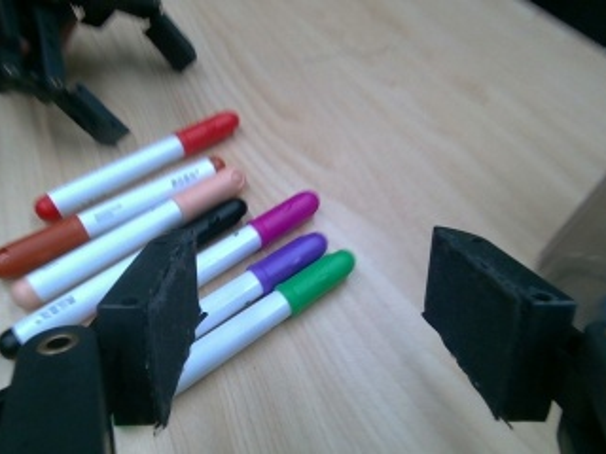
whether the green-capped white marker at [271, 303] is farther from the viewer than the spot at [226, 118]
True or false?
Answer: false
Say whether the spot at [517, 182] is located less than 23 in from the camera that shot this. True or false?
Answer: true
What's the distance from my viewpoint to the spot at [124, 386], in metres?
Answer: 0.069
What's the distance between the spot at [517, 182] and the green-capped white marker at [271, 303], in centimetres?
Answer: 20.2
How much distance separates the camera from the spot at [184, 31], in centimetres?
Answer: 35.4
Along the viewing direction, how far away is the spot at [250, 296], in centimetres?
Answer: 19.7
